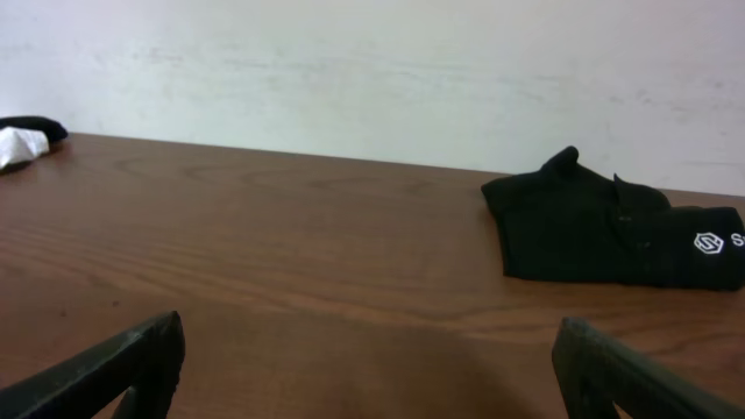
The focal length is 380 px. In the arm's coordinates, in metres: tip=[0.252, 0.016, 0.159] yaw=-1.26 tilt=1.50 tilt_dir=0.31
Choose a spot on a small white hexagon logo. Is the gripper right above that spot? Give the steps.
Small white hexagon logo: at (707, 242)
Going straight down, the gripper lands: below the picture
Gap right in the picture ≈ 0.323 m
Gap up in the picture ≈ 0.235 m
Picture right, in the arm's axes = (cos(yaw), sin(yaw)) = (cos(-1.26), sin(-1.26)) = (0.306, -0.952)
Picture up, in the arm's axes = (-sin(yaw), cos(yaw)) = (0.952, 0.306)
Move = gap right × picture right + gap up × picture up = 0.323 × (0.306, -0.952) + 0.235 × (0.952, 0.306) = (0.323, -0.236) m
Goal = tip + move = (0.252, 0.016) + (0.323, -0.236) = (0.575, -0.220) m
Distance to move = √(0.323² + (-0.236)²) = 0.400 m
Lined up (within 0.02 m)? 0.400 ≥ 0.02, so no
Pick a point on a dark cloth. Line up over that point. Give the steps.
Dark cloth: at (594, 228)
Going straight down, the gripper lands: below the picture
Gap right in the picture ≈ 0.241 m
Gap up in the picture ≈ 0.281 m
Picture right, in the arm's axes = (cos(yaw), sin(yaw)) = (cos(-1.26), sin(-1.26)) = (0.306, -0.952)
Picture up, in the arm's axes = (-sin(yaw), cos(yaw)) = (0.952, 0.306)
Move = gap right × picture right + gap up × picture up = 0.241 × (0.306, -0.952) + 0.281 × (0.952, 0.306) = (0.341, -0.143) m
Goal = tip + move = (0.252, 0.016) + (0.341, -0.143) = (0.593, -0.127) m
Distance to move = √(0.341² + (-0.143)²) = 0.370 m
Already lined up (within 0.02 m)? 0.370 ≥ 0.02, so no
